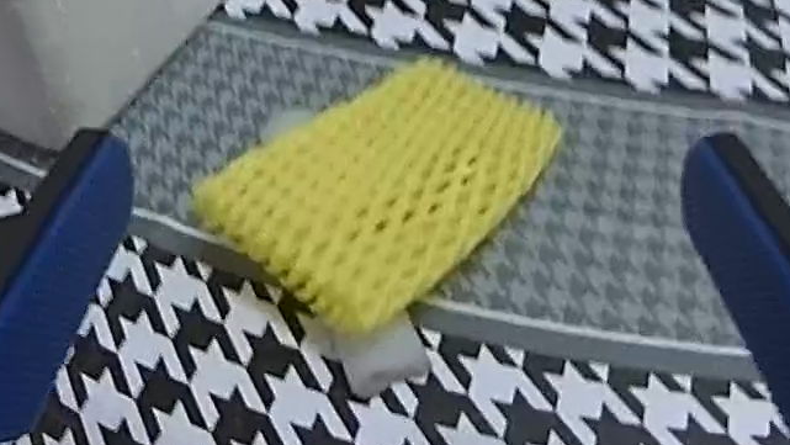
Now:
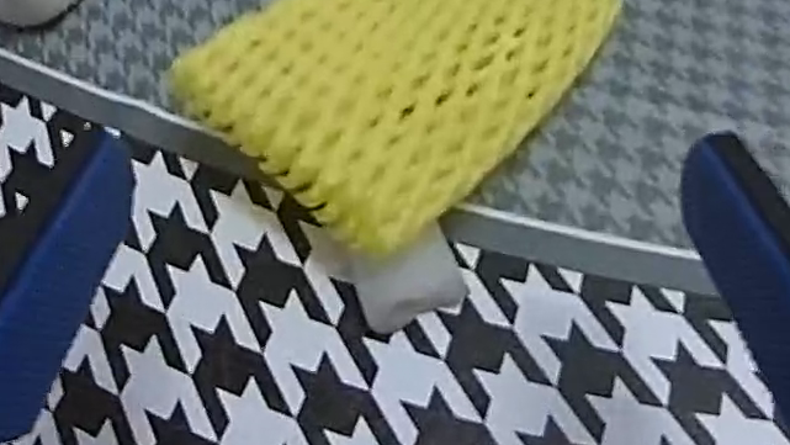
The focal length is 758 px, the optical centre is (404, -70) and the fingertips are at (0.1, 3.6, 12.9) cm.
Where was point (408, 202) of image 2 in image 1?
[382, 294]
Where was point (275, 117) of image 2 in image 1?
[277, 231]
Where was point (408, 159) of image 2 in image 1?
[382, 262]
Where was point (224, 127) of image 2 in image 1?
[236, 239]
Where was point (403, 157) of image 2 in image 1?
[377, 260]
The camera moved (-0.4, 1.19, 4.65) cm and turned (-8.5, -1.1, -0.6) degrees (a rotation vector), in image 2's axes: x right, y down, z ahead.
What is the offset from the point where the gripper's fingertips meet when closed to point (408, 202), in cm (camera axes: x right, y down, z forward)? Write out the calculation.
Match in image 1: (382, 294)
Lens distortion: too large to triangulate
Estimated depth ≈ 14.8 cm
Right of the camera ≈ 0.1 cm
Down from the camera ≈ 5.6 cm
From the fingertips = (right, down, depth) - fingertips = (0.1, 5.6, 14.8) - (0.1, 3.6, 12.9) = (0.0, 2.0, 1.9) cm
Would the fingertips close on that exact spot? no
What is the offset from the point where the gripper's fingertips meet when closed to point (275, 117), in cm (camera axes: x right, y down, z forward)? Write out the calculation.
Match in image 1: (277, 231)
Lens distortion: too large to triangulate
Estimated depth ≈ 15.7 cm
Right of the camera ≈ -2.8 cm
Down from the camera ≈ 4.0 cm
From the fingertips = (right, down, depth) - fingertips = (-2.8, 4.0, 15.7) - (0.1, 3.6, 12.9) = (-2.9, 0.4, 2.8) cm
Would the fingertips close on that exact spot? no
